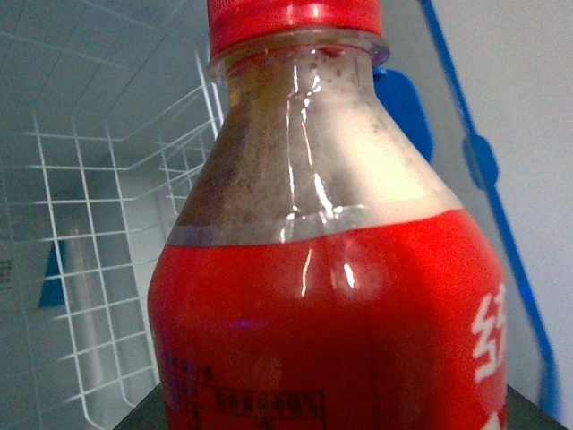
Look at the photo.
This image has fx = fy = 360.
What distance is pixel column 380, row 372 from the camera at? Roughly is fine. Pixel column 380, row 372 sits about 60 millimetres away.
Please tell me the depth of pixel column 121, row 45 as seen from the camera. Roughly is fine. The camera is 317 millimetres from pixel column 121, row 45.
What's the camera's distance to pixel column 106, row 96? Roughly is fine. 376 millimetres or so.
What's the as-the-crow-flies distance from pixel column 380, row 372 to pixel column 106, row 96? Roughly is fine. Around 410 millimetres, point to point.
